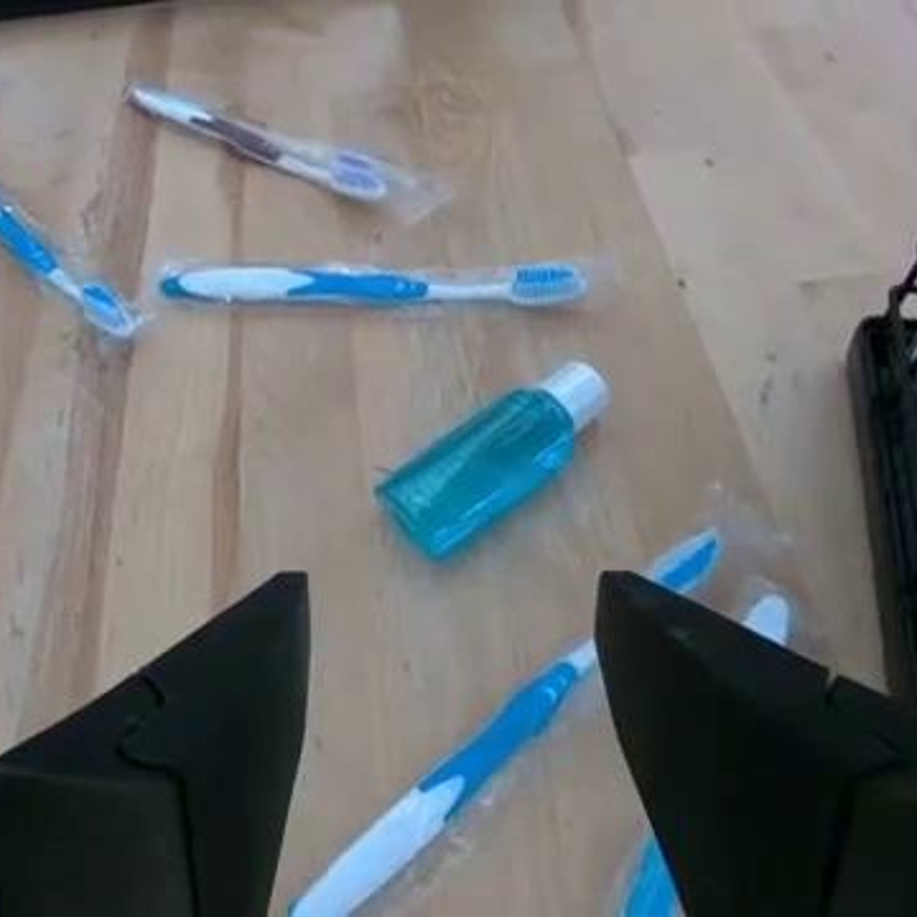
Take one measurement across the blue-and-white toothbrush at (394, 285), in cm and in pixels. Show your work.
True span ≈ 18.4 cm
Endpoints: (161, 285), (587, 285)
Apparent span = 587 - 161 = 426 px
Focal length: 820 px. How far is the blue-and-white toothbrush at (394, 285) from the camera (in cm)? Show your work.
Depth = focal length · true span / apparent span = 820 · 18.4 / 426 = 35.4 cm
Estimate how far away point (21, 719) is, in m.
0.261
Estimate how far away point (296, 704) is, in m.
0.095
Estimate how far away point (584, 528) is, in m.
0.285
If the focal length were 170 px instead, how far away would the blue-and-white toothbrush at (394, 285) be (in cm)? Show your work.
Depth = focal length · true span / apparent span = 170 · 18.4 / 426 = 7.3 cm
